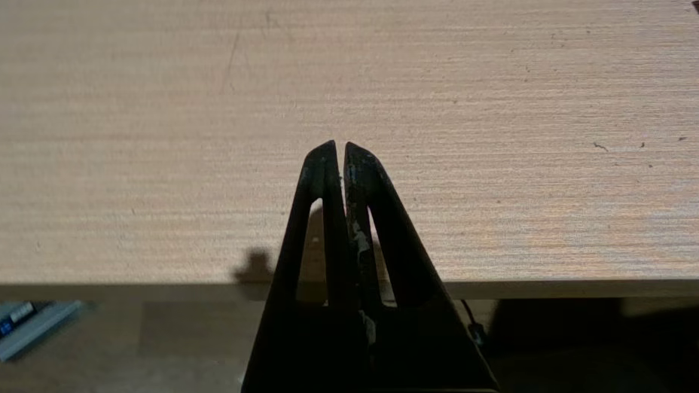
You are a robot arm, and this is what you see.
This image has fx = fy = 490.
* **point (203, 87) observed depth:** 26 centimetres
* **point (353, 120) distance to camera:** 26 centimetres
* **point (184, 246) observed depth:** 23 centimetres
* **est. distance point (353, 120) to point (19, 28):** 20 centimetres
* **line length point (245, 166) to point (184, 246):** 5 centimetres
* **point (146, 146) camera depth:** 24 centimetres
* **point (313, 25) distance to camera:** 28 centimetres
